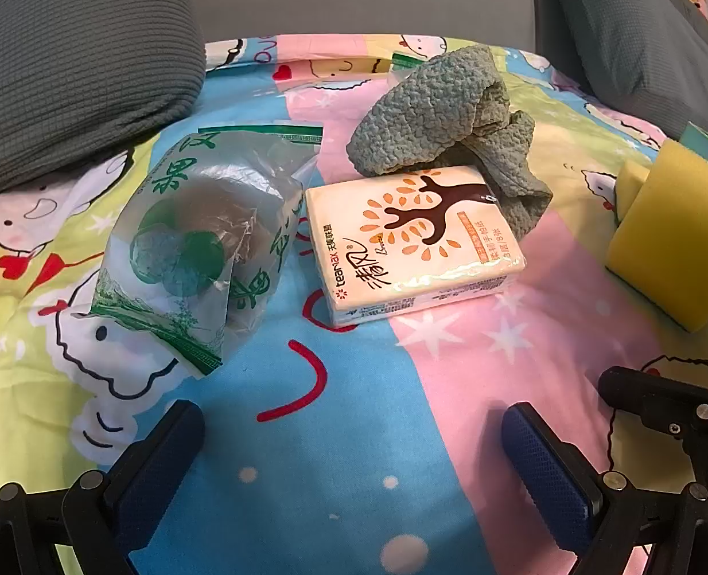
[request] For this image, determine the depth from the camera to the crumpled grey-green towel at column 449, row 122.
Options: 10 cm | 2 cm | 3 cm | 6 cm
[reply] 10 cm
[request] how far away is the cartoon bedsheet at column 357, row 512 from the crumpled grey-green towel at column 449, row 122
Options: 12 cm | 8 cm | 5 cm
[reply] 12 cm
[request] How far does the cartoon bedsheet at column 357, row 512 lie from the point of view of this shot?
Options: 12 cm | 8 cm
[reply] 8 cm
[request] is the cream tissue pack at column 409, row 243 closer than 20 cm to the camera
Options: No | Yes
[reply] Yes
